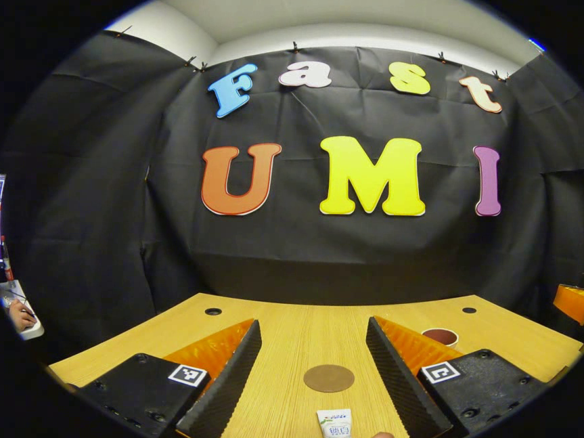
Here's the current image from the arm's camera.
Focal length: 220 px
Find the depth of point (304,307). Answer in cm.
62.7 centimetres
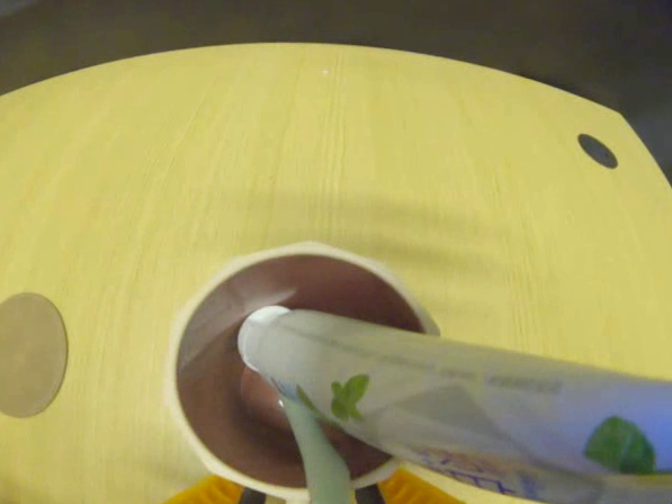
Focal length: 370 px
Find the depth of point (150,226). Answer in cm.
21.4 centimetres
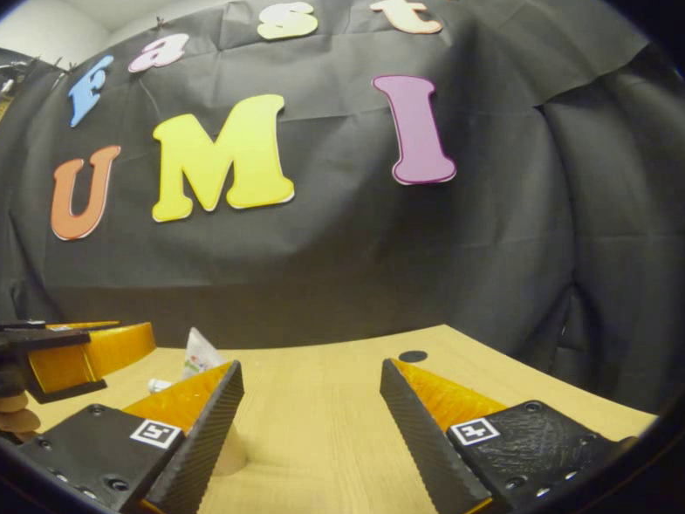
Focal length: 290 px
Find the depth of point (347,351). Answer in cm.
53.2 centimetres
